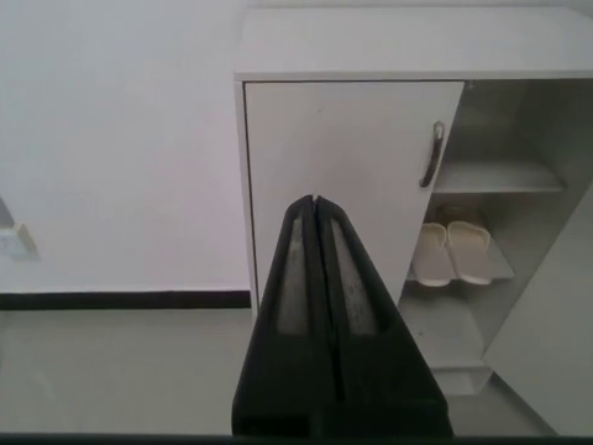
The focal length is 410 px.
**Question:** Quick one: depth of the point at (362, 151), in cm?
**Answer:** 44.7

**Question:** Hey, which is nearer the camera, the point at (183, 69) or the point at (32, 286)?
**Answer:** point at (183, 69)

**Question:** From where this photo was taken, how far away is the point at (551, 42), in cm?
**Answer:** 46.9

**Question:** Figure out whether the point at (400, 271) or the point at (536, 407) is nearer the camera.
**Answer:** point at (400, 271)

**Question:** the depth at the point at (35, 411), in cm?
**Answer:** 83.1

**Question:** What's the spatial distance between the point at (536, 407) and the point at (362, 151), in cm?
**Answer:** 59.3

